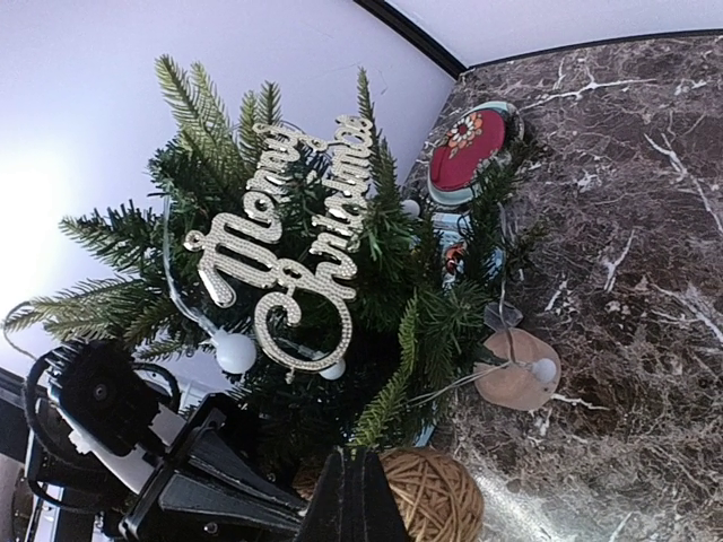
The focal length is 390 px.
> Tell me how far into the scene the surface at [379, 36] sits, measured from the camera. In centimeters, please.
70.0
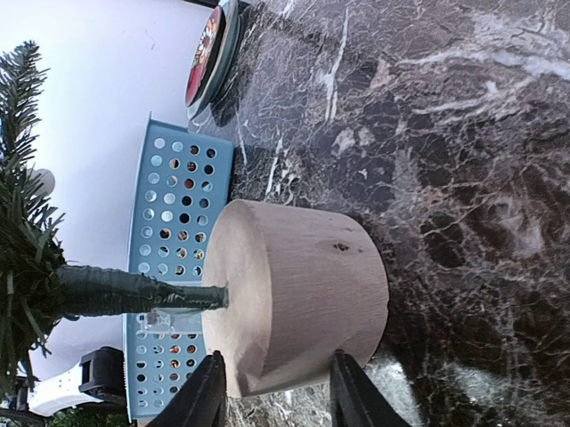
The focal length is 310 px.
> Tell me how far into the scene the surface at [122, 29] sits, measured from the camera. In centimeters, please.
52.3
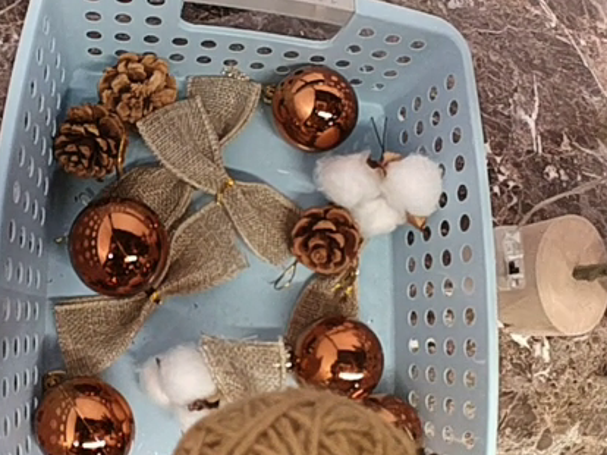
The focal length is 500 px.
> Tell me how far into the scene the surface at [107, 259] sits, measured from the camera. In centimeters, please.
20.7
